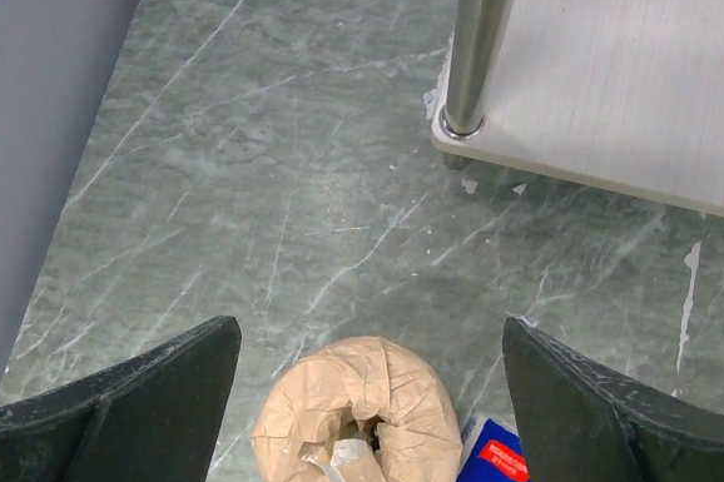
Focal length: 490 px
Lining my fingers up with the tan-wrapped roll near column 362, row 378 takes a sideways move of 1.4 centimeters to the left.
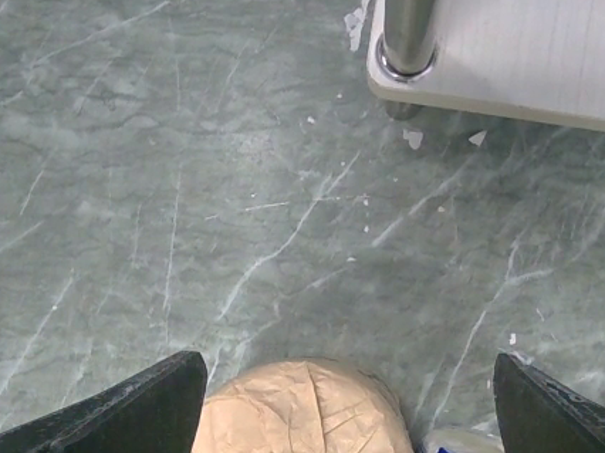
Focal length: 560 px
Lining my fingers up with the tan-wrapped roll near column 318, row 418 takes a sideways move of 2.1 centimeters to the left.
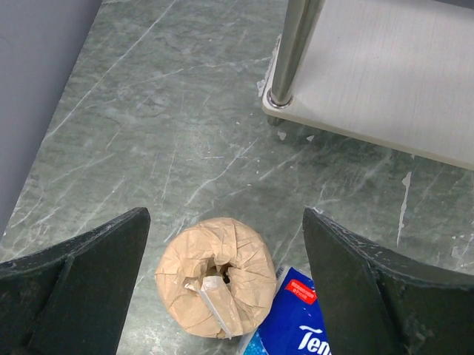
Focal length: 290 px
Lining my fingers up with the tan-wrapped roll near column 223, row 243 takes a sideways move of 1.3 centimeters to the left.
